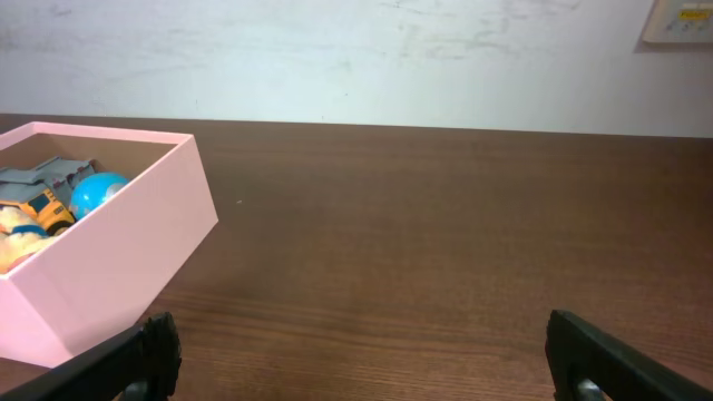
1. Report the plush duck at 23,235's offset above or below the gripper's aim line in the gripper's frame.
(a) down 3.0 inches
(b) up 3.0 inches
a
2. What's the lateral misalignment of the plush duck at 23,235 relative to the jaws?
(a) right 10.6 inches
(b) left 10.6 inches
b
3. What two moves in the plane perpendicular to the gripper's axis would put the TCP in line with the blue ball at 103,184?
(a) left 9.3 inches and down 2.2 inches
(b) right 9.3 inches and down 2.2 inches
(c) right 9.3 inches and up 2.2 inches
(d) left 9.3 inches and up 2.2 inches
a
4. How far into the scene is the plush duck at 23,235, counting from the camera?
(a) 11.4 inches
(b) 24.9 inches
a
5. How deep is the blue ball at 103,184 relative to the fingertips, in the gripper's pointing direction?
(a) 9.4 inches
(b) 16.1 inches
a
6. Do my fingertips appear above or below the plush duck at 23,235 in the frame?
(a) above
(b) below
b
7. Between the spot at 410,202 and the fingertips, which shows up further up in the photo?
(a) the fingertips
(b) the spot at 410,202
b
